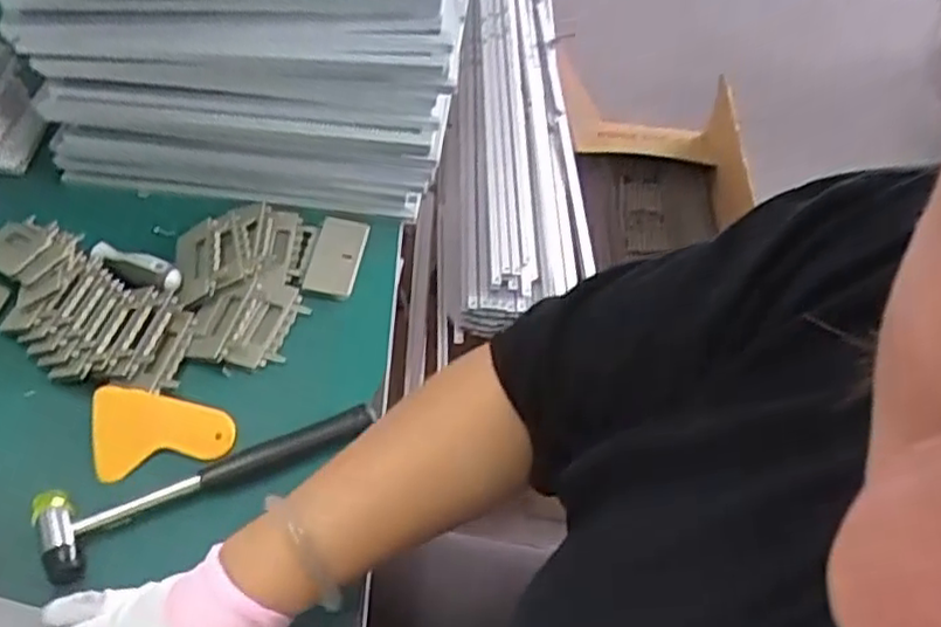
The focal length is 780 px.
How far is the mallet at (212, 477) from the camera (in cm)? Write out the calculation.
Opposite edges: (46, 579), (374, 406)
True span parallel to the image plane ≈ 26.7 cm
Span in pixels = sqrt((374 - 46)^2 + (579 - 406)^2) = 371 px
Depth = focal length * true span / span in pixels = 780 * 26.7 / 371 = 56.1 cm
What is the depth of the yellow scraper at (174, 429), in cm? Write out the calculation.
Opposite edges: (92, 454), (235, 422)
True span parallel to the image plane ≈ 11.0 cm
Span in pixels = sqrt((235 - 92)^2 + (454 - 422)^2) = 147 px
Depth = focal length * true span / span in pixels = 780 * 11.0 / 147 = 58.4 cm
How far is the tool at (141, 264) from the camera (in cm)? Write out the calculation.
Opposite edges: (90, 255), (182, 282)
True span parallel to the image plane ≈ 8.1 cm
Span in pixels = sqrt((182 - 90)^2 + (282 - 255)^2) = 96 px
Depth = focal length * true span / span in pixels = 780 * 8.1 / 96 = 65.8 cm
